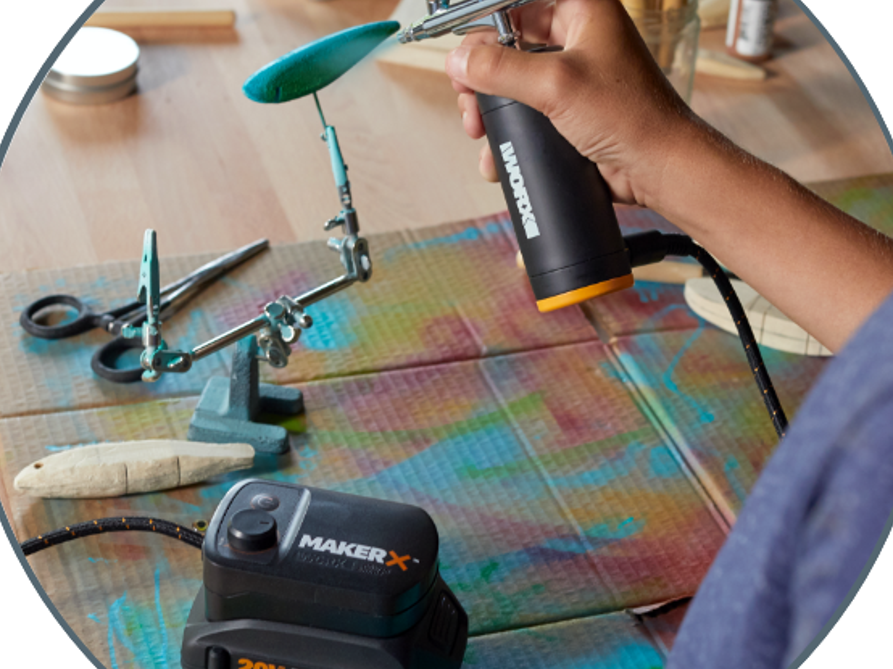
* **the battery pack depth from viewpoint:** 32.2 inches
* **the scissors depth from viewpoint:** 39.6 inches
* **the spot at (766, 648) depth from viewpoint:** 29.3 inches
